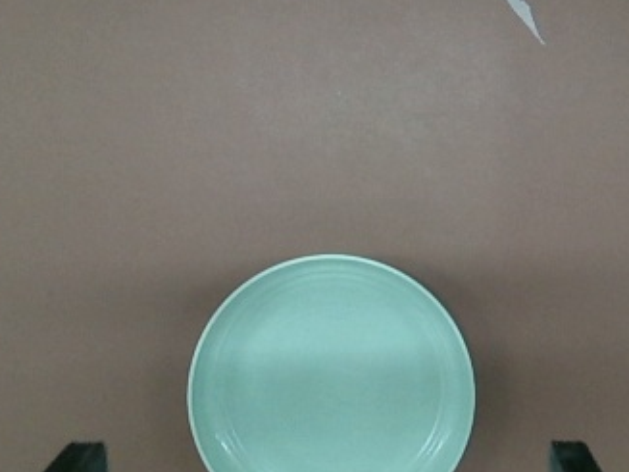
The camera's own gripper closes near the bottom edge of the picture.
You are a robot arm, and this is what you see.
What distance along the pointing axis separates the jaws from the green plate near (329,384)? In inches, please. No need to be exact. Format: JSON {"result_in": 14}
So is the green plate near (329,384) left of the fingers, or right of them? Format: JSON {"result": "left"}
